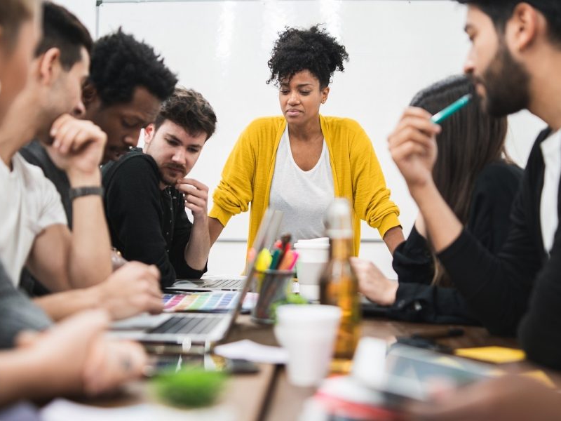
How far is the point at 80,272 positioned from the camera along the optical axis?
4.76ft

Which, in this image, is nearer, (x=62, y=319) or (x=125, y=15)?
(x=62, y=319)

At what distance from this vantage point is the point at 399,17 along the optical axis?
3.77 m

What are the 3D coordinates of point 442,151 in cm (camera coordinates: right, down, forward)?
(45, -16, 164)

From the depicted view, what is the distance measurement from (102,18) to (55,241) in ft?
9.42

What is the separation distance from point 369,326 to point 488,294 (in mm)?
248

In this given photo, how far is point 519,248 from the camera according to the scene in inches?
52.4

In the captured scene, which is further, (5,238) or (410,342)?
(5,238)

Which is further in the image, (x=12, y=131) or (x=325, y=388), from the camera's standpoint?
(x=12, y=131)

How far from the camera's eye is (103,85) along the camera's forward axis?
6.01 ft

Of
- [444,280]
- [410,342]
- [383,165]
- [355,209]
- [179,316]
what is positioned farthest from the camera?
[383,165]

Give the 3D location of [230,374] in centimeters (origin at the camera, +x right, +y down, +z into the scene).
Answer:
(-7, 23, 82)

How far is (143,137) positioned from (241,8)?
1055 millimetres

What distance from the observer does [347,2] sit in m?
3.78

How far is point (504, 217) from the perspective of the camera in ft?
4.68

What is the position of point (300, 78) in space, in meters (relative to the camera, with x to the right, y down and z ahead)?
(0.09, -0.62, 2.77)

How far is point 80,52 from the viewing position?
1.53 m

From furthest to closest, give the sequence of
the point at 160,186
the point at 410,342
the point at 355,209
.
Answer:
the point at 355,209
the point at 160,186
the point at 410,342

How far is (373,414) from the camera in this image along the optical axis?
2.01 ft

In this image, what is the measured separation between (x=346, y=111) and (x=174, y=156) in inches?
67.9

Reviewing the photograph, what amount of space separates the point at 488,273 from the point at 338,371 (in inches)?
19.2

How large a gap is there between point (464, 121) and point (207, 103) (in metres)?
1.27

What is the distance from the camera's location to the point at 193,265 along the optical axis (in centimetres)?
248
